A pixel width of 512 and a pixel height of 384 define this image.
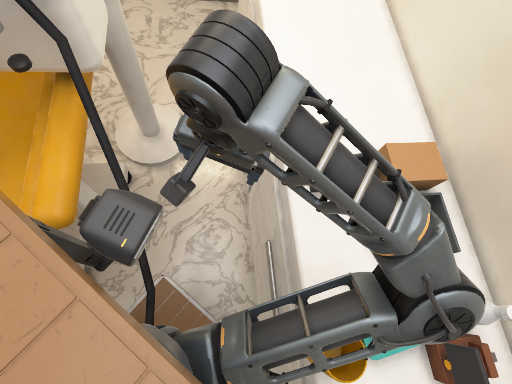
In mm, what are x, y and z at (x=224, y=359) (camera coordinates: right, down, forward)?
(-40, 212, 361)

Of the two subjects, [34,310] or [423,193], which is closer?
[34,310]

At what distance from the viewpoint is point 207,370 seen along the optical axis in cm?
36.8

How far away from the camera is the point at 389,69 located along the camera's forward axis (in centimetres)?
104.0

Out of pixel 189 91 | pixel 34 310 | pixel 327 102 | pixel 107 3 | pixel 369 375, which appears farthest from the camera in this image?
pixel 107 3

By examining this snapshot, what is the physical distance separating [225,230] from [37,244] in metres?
1.450

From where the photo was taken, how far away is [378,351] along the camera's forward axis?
358mm

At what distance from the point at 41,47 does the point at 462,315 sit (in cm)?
96.3

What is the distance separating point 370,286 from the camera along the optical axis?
1.220ft

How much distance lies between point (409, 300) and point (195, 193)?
61.02 inches

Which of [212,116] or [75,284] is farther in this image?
[75,284]

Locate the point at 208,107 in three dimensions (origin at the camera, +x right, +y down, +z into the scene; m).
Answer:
(-0.034, -0.060, 0.203)

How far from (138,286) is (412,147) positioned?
145.4cm

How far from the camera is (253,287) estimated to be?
162.2 cm

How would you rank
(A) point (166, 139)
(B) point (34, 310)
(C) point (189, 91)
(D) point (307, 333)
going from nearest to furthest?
(C) point (189, 91) < (B) point (34, 310) < (D) point (307, 333) < (A) point (166, 139)

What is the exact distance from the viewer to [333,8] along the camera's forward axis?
1117mm

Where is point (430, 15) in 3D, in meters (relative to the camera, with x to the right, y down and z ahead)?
(0.579, -0.586, 0.948)

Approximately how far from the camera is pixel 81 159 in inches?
31.45

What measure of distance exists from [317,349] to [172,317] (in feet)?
4.011

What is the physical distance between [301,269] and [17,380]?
60.3 cm

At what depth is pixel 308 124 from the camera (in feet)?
0.774

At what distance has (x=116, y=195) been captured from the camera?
404 mm

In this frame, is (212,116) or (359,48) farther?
(359,48)
